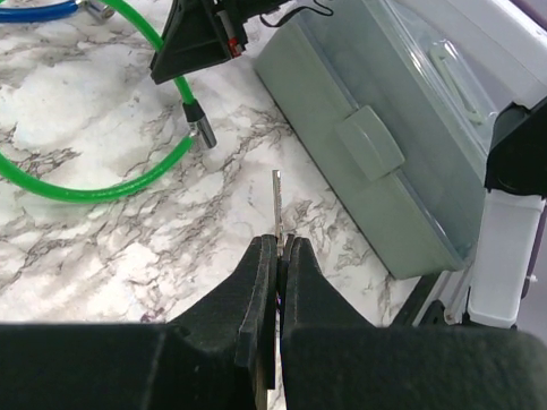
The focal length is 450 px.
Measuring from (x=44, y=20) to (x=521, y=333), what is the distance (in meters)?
0.551

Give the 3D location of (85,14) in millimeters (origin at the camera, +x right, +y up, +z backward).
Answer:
(-215, 219, -514)

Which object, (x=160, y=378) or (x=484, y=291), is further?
(x=484, y=291)

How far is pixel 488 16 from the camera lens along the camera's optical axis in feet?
1.178

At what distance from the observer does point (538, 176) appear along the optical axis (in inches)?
15.87

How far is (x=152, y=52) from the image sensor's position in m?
0.554

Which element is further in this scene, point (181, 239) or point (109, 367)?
point (181, 239)

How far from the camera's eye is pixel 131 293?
41.7 cm

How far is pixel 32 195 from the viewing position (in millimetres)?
397

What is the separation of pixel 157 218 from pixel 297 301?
39.5 cm

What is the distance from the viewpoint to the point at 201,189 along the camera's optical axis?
1.688ft

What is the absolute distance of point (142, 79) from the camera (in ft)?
1.727

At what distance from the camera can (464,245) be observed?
58.0cm

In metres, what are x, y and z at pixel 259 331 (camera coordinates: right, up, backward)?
(-0.002, -0.023, -0.083)

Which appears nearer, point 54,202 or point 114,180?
point 54,202

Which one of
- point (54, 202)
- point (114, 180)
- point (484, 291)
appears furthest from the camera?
point (484, 291)

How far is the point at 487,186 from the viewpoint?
429 millimetres

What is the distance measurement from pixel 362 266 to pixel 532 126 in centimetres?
32.2

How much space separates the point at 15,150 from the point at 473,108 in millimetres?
535

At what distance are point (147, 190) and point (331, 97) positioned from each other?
26.9 cm

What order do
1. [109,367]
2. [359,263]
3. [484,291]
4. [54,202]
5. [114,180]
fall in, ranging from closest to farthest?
[109,367] < [54,202] < [114,180] < [484,291] < [359,263]

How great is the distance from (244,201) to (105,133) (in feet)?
0.568

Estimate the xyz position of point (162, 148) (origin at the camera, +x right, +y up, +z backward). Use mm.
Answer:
(-123, 63, -504)
